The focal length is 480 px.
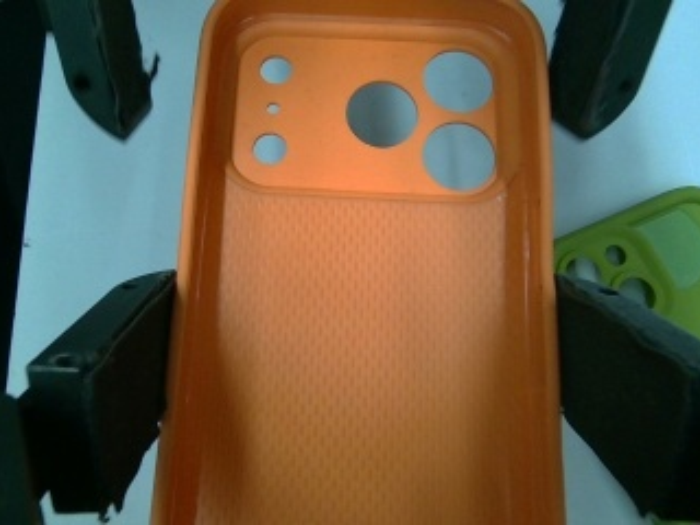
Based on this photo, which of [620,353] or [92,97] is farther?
[92,97]

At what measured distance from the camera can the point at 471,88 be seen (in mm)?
197

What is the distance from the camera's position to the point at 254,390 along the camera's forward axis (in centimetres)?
8.4

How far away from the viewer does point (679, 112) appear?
204mm

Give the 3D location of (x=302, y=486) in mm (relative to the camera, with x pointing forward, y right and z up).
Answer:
(82, -8, -39)

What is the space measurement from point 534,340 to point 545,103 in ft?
0.148

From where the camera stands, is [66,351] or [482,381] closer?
[66,351]

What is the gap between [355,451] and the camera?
0.274 ft

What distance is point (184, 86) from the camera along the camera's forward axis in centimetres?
18.7

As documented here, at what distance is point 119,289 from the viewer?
77 millimetres

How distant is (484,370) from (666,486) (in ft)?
0.101

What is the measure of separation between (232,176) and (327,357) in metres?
0.039

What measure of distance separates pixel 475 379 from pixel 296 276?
0.038 metres

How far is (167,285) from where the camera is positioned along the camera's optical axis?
0.263ft

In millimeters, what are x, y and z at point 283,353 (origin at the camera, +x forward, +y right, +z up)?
(86, -12, -16)

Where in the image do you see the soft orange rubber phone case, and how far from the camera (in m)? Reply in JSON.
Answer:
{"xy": [364, 285], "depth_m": 0.089}

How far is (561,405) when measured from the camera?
0.083 metres
